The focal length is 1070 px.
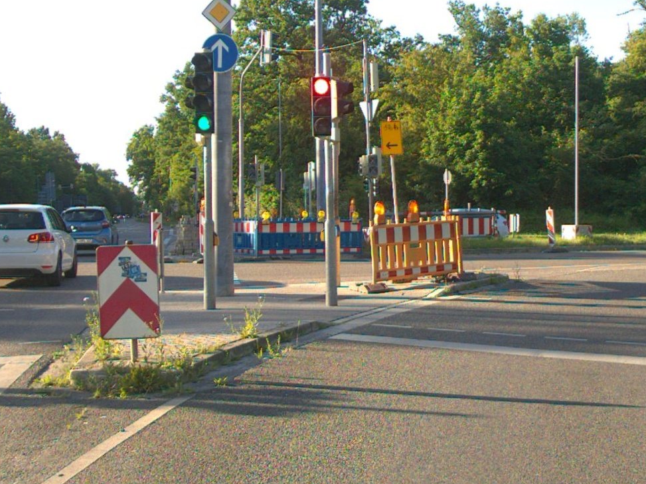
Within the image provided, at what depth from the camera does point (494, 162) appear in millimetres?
63876

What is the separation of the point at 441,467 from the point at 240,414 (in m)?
1.95

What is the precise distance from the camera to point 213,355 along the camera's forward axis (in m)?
9.68

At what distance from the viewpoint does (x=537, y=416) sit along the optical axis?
7.84 meters

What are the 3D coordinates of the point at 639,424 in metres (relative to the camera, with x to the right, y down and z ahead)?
(2.28, 1.25, 7.68)

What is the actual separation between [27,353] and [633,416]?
6.01 m

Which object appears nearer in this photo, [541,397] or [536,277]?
[541,397]

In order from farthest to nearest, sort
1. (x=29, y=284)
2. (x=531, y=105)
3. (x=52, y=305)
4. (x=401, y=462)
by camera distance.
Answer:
(x=531, y=105) → (x=29, y=284) → (x=52, y=305) → (x=401, y=462)

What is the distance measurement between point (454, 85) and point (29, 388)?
55860 mm

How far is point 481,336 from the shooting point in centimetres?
1221

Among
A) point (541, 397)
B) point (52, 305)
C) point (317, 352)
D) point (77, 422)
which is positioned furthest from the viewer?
point (52, 305)

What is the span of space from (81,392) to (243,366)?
1.67 meters

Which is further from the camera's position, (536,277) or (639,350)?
(536,277)

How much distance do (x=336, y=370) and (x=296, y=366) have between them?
0.38 meters

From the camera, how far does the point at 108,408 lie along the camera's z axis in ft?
28.0

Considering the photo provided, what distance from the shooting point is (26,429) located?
7.33 meters

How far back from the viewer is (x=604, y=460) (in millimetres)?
6566

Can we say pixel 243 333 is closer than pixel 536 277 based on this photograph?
Yes

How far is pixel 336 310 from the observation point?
14.8 metres

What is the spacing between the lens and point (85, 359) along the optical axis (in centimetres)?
979

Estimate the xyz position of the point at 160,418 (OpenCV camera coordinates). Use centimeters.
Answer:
(-114, 118, 760)

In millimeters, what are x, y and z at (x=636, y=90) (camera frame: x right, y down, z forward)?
(21346, -9828, 72242)

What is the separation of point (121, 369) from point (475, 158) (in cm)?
5448
